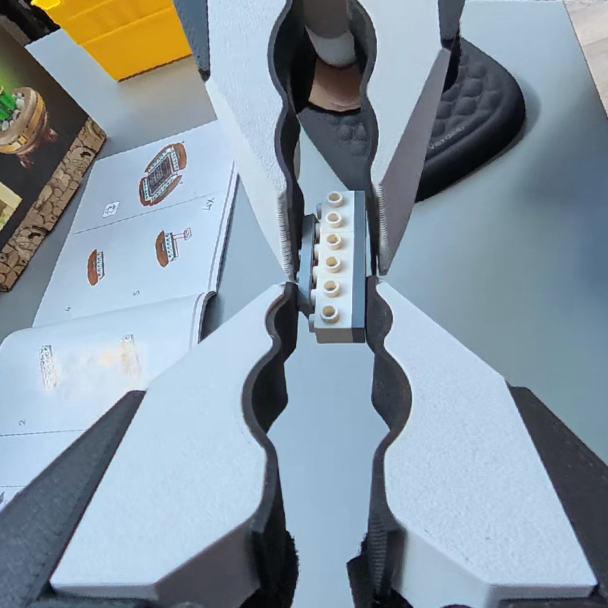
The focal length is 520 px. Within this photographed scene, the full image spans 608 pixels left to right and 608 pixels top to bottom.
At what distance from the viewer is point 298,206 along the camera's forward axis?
15.4 centimetres

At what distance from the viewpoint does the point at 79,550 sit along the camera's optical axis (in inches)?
2.68

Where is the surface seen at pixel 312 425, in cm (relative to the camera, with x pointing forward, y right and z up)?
(28.0, 0.6, -6.6)

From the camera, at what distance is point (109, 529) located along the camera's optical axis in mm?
71

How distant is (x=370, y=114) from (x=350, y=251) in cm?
4.1

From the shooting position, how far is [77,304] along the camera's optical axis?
1.409 feet

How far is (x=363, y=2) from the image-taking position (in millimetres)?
155

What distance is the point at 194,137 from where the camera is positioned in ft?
1.609

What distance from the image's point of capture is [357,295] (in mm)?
138

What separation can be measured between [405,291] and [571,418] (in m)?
0.114

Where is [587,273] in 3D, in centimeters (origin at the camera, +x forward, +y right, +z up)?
(25.8, 14.4, 1.5)

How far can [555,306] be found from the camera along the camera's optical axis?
0.256 m

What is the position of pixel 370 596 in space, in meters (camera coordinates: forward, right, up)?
(0.213, 0.028, -0.124)

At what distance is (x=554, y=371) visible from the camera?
23.9cm
